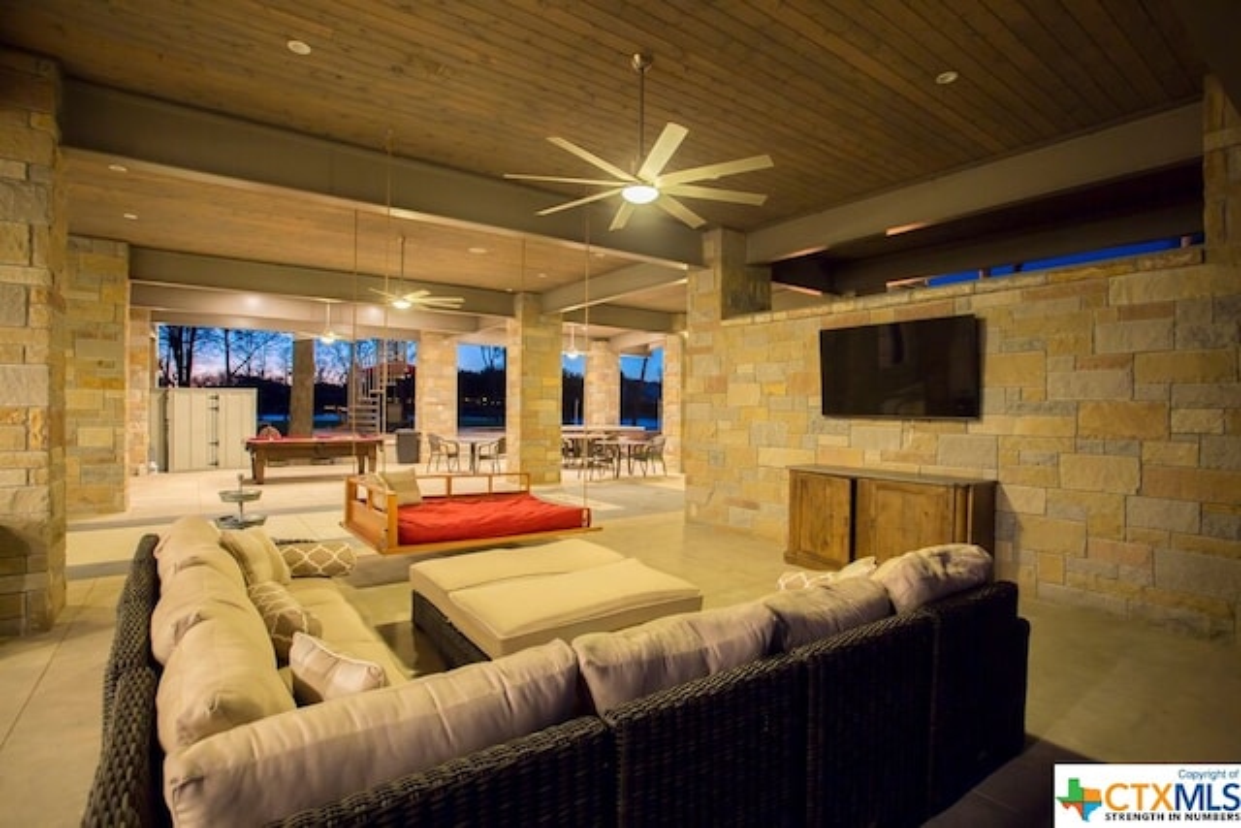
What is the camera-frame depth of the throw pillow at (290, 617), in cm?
216.6
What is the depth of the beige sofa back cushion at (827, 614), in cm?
192.5
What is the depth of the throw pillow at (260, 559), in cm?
276.4
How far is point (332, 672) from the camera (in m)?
1.478
